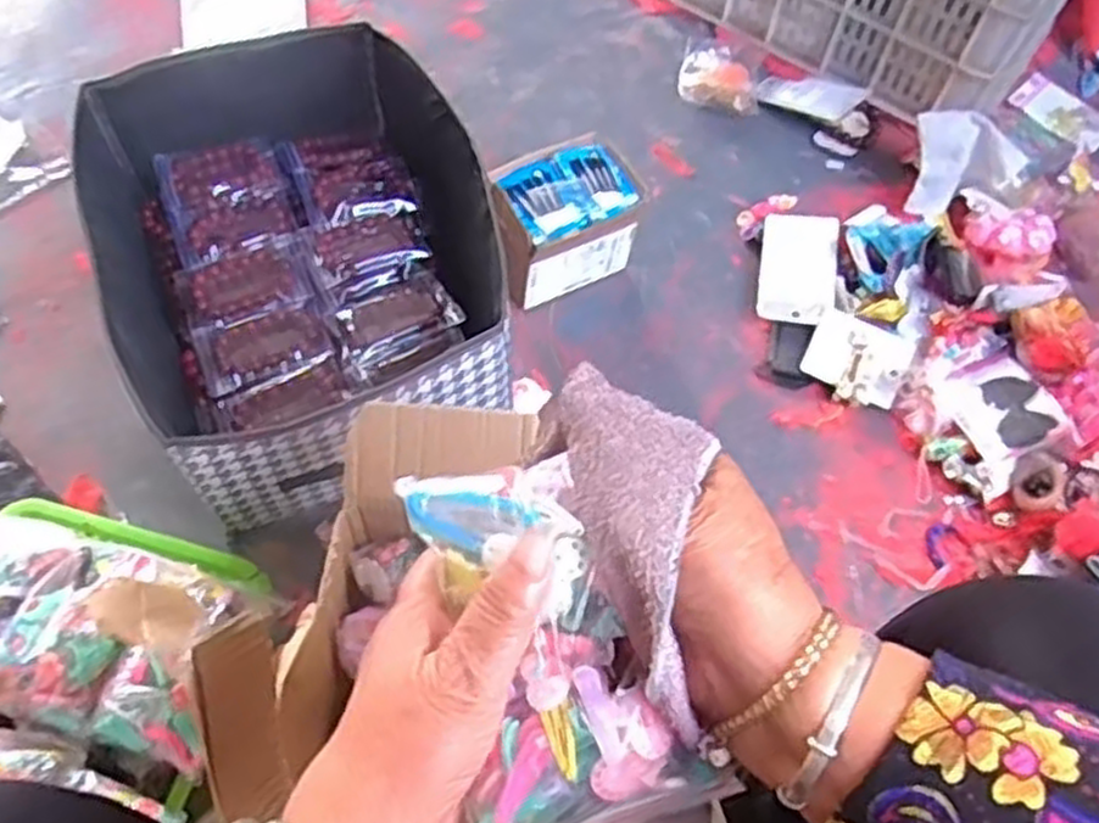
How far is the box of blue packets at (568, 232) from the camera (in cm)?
97.3
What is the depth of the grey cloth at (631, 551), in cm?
33.2
